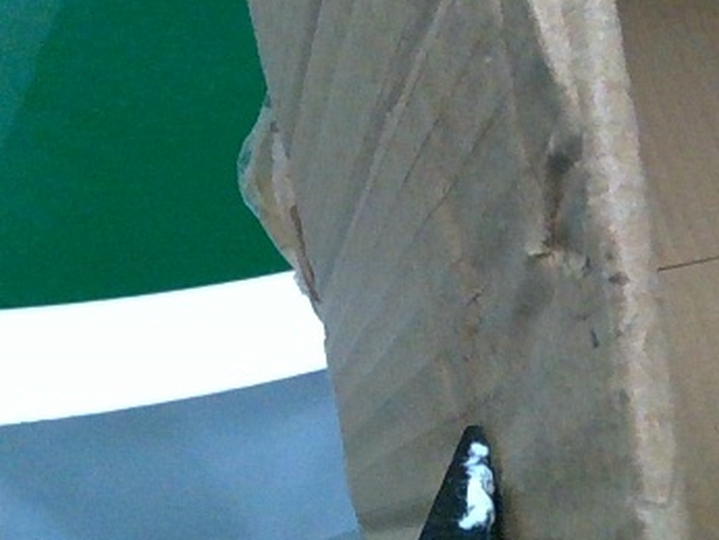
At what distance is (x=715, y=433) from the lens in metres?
0.25

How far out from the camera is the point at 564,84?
65 mm

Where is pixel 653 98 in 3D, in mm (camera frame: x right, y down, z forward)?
(105, -61, 291)

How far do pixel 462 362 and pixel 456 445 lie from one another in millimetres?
10

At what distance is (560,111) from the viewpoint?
6.5 centimetres

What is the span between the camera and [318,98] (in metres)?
0.14

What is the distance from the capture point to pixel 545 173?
0.07 meters

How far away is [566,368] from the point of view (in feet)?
0.22

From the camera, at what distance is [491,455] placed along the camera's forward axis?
0.292 feet

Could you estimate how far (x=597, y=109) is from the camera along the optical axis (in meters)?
0.06

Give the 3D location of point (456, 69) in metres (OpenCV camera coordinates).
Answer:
(0.010, -0.020, 0.084)

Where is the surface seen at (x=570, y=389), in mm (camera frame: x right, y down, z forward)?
(17, 10, 67)

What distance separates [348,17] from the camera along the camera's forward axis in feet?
0.38

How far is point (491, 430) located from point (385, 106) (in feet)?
0.15
